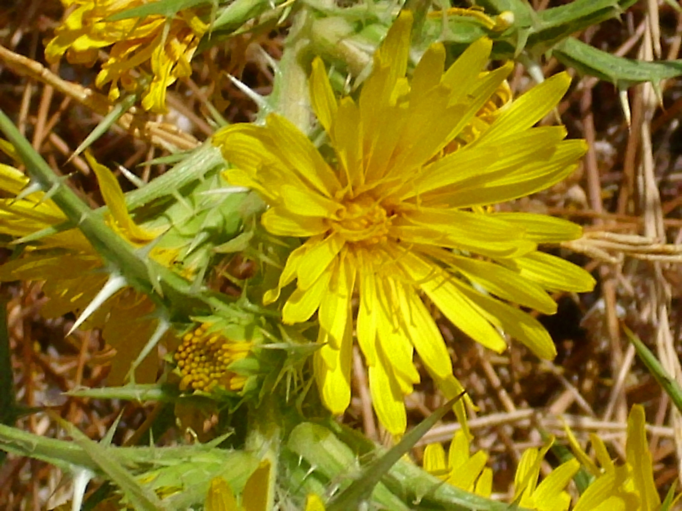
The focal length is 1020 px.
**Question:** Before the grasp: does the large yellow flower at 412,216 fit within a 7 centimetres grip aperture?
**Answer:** yes

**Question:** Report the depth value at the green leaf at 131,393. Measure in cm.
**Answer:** 10.2

